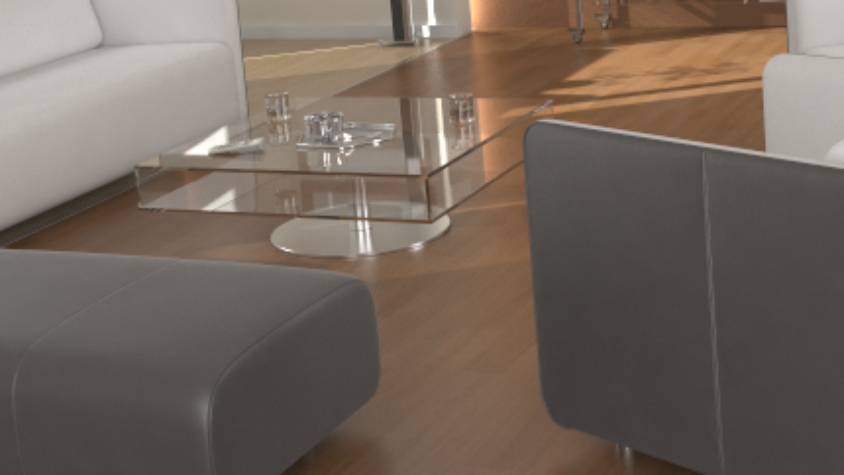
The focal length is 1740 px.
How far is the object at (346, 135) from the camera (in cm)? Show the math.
Opposite edges: (302, 132), (392, 138)
Actual size ≈ 25.7 cm
Size in pixels = √((392 - 302)² + (138 - 132)²) = 90 px
Distance = focal length × actual size / size in pixels = 1740 × 25.7 / 90 = 496.9 cm
